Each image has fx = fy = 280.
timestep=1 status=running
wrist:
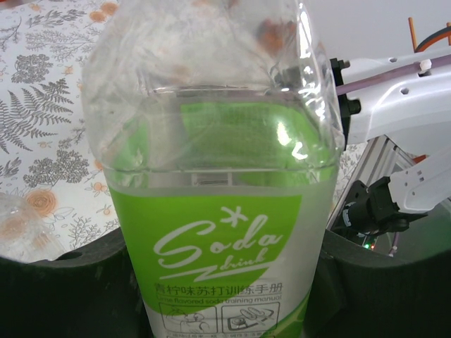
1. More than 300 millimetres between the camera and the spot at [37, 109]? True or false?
true
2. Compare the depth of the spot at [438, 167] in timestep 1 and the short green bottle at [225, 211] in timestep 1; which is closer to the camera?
the short green bottle at [225, 211] in timestep 1
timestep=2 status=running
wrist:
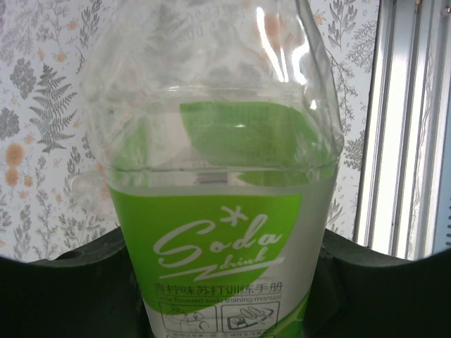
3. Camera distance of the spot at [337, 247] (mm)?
roughly 83 millimetres
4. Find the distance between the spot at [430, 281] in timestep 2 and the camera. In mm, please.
roughly 42 millimetres
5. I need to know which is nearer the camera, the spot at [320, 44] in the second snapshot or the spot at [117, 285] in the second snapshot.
the spot at [117, 285] in the second snapshot
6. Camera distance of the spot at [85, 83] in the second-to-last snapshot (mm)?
roughly 464 millimetres
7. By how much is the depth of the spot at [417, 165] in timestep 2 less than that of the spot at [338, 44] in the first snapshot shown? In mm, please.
326 millimetres
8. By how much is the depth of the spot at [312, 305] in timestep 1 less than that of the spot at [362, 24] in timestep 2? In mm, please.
289 millimetres
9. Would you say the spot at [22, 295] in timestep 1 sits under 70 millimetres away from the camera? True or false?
true
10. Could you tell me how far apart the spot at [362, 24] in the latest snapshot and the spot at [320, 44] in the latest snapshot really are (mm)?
roughly 60 millimetres
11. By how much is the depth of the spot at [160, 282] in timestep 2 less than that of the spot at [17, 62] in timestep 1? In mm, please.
383 millimetres
